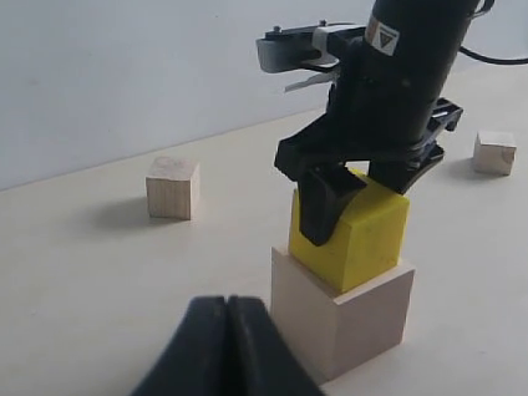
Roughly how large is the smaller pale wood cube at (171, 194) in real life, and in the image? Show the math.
Actual size ≈ 6.4 cm
Edges: (170, 217), (175, 159)
Size in the image = √((175 - 170)² + (217 - 159)²) = 58 px
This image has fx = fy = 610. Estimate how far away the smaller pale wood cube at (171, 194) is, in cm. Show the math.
Distance from the camera = focal length × actual size / size in the image = 610 × 6.4 / 58 = 67.3 cm
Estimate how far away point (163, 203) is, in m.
0.665
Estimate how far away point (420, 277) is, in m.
0.583
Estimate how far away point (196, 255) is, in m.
0.615
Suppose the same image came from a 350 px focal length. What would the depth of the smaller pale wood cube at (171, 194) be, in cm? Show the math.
Distance from the camera = focal length × actual size / size in the image = 350 × 6.4 / 58 = 38.6 cm
